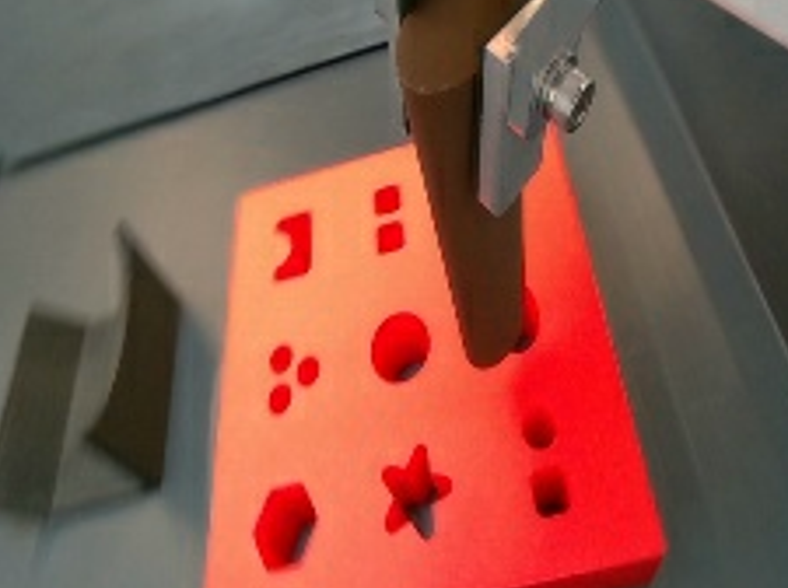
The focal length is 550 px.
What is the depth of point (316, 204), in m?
0.38
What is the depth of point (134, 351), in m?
0.36
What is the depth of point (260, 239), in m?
0.38
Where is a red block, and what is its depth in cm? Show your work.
Pixel: (372, 484)
Edge pixels: (218, 430), (609, 348)
Size in the image = √((609 - 218)² + (430 - 348)²) = 400 px
True size ≈ 22.6 cm
Depth = focal length · true size / size in the image = 550 · 22.6 / 400 = 31.1 cm
